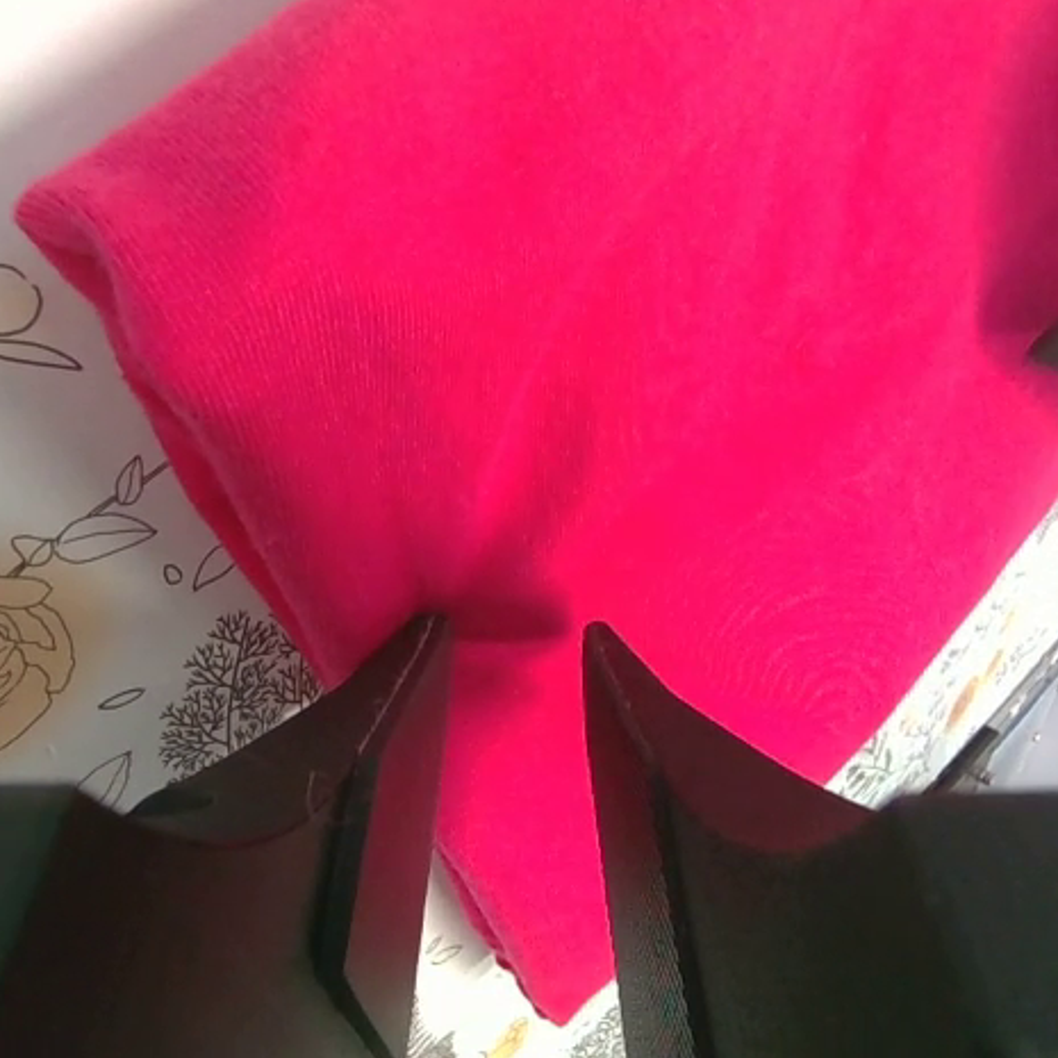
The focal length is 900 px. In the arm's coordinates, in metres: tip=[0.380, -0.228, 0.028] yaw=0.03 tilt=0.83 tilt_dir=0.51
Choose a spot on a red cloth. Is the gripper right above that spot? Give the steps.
Red cloth: pixel (540, 306)
Where the gripper would land: (506, 637)
Error right in the picture ≈ 0.006 m
Error up in the picture ≈ 0.056 m
Picture right, in the arm's axes = (cos(yaw), sin(yaw)) = (cos(0.03), sin(0.03)) = (1.000, 0.030)
Picture up, in the arm's axes = (-sin(yaw), cos(yaw)) = (-0.030, 1.000)
Move = error right × picture right + error up × picture up = 0.006 × (1.000, 0.030) + 0.056 × (-0.030, 1.000) = (0.004, 0.056) m
New position = tip + move = (0.380, -0.228) + (0.004, 0.056) = (0.384, -0.172) m
Length of the move = √(0.004² + 0.056²) = 0.056 m
Lined up (within 0.02 m)? 0.056 ≥ 0.02, so no
